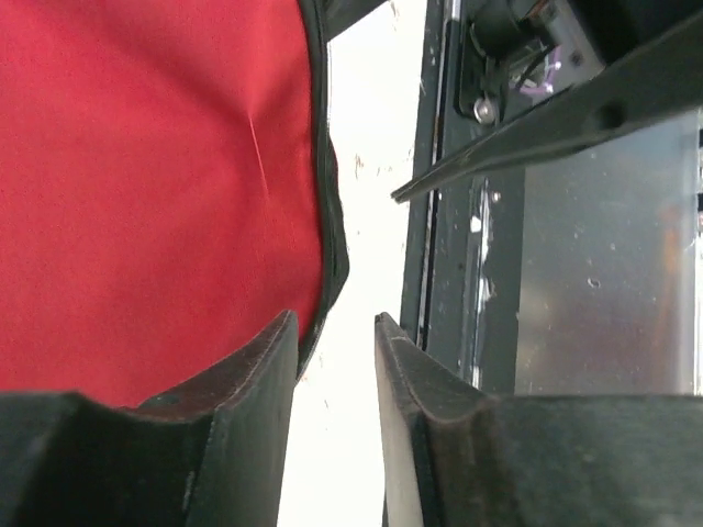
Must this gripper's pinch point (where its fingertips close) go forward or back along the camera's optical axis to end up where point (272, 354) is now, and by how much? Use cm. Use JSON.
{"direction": "back", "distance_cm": 4.4}

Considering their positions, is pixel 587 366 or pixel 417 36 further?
pixel 587 366

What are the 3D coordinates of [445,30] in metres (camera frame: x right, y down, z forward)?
(0.102, -0.268, 0.479)

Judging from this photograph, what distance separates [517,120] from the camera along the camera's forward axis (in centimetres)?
13.4

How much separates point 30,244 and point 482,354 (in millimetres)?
418

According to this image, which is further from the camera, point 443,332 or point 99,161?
point 443,332

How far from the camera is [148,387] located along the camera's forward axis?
0.176 m

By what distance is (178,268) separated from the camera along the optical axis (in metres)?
0.178

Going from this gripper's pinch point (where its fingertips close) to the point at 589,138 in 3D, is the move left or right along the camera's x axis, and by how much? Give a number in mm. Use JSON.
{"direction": "right", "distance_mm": 74}

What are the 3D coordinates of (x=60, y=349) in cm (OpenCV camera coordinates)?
(-11.5, 3.2, 16.6)

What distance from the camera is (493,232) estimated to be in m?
0.487

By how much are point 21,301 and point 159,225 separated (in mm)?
58

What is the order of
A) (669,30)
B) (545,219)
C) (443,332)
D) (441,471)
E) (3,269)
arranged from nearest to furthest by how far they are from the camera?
(441,471) < (669,30) < (3,269) < (443,332) < (545,219)

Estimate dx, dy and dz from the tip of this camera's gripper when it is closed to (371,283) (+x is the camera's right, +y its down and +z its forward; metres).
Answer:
(0.023, -0.004, 0.266)

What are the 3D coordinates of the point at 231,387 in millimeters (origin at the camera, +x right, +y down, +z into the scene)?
(-24, 23, 84)

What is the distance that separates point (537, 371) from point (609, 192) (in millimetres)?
275

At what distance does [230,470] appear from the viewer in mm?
69

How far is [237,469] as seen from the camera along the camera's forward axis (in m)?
0.073

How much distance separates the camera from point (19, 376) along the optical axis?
16.4 cm

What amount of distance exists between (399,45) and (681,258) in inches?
21.57

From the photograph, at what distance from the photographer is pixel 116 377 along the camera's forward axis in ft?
0.566

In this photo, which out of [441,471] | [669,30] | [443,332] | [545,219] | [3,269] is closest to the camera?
[441,471]

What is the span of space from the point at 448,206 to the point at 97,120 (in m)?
0.359

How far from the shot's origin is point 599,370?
1.823 feet

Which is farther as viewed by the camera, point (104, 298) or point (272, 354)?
point (104, 298)

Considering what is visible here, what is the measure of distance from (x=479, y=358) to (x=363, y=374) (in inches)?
5.59

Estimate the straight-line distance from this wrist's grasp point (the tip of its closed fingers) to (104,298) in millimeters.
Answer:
96
